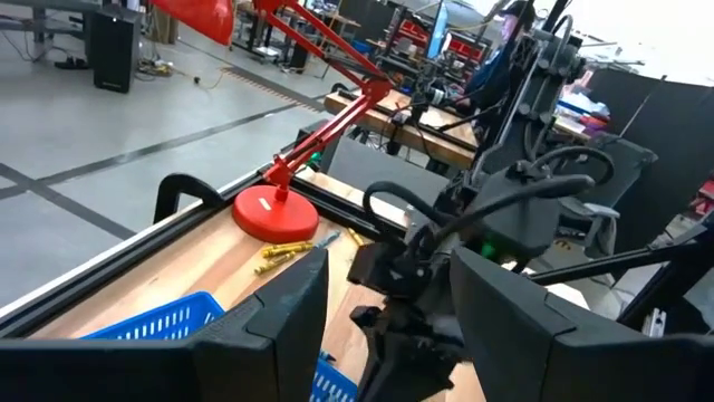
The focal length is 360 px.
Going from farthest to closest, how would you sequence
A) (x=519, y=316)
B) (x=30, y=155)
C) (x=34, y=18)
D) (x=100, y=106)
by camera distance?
(x=34, y=18) → (x=100, y=106) → (x=30, y=155) → (x=519, y=316)

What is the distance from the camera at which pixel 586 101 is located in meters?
3.596

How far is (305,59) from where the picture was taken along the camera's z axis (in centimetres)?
583.0

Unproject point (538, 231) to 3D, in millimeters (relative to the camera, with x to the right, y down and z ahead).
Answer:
(126, 19, 253)

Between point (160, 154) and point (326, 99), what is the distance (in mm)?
1377

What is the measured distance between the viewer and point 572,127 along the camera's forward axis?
3.300m

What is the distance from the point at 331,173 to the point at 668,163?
2707 millimetres

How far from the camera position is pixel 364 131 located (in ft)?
5.603

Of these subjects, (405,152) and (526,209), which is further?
(405,152)

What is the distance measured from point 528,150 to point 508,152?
0.82 inches

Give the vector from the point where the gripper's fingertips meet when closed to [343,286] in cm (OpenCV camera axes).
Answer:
(-3.5, 10.5, 43.8)

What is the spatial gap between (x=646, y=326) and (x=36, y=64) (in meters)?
4.066

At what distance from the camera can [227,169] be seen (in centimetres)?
252.0

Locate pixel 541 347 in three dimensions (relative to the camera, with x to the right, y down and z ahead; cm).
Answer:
(3.2, 2.5, 6.3)

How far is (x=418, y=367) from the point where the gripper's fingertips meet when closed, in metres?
0.196

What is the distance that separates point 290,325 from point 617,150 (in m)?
2.878

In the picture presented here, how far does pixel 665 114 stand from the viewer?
10.141 ft

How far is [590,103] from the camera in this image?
358.8 centimetres

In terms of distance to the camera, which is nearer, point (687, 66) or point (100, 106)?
point (100, 106)

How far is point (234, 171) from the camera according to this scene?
2.542 m

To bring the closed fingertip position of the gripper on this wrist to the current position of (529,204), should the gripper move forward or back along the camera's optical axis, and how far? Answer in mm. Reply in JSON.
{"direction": "forward", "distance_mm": 151}

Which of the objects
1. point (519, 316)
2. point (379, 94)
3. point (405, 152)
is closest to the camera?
point (519, 316)

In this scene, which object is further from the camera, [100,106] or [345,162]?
[100,106]

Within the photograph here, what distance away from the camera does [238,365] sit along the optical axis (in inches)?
1.74

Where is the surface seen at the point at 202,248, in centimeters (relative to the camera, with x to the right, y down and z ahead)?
(-22.1, 6.3, 50.9)

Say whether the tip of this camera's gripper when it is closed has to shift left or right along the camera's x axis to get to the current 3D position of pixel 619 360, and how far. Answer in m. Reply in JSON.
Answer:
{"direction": "right", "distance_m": 0.024}

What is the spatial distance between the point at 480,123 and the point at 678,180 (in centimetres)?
174.7
